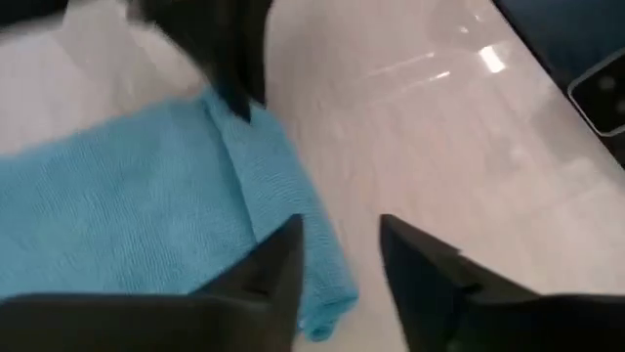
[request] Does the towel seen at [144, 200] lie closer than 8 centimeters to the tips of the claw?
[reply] no
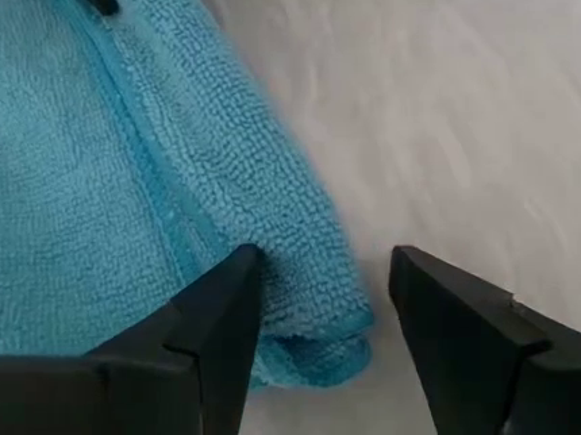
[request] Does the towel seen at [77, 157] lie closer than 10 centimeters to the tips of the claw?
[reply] yes
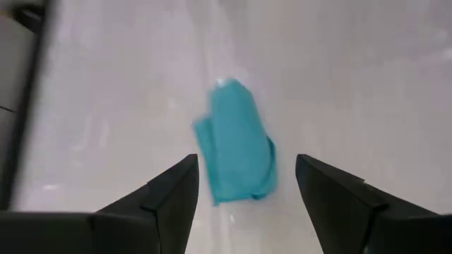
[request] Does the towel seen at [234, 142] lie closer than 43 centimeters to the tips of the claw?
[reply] yes
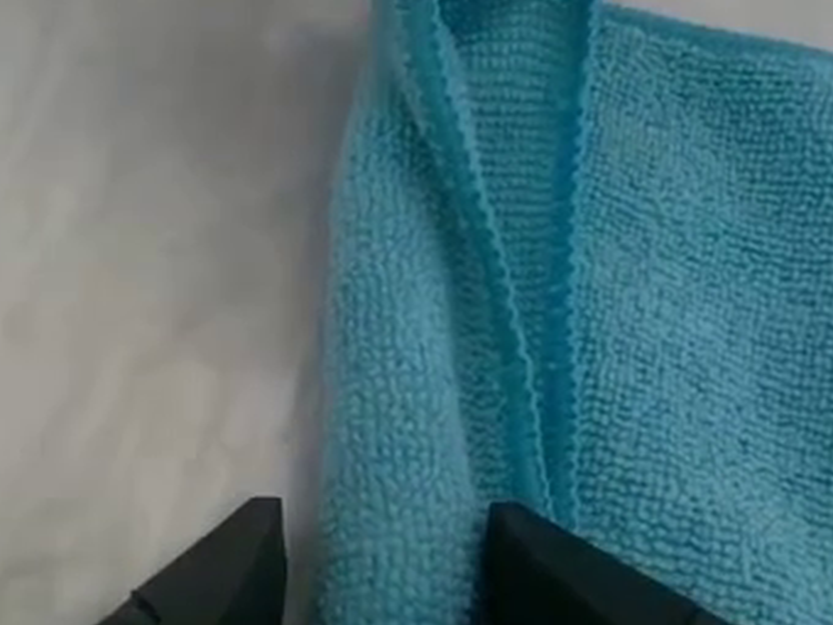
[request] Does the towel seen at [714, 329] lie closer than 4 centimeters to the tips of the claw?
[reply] no
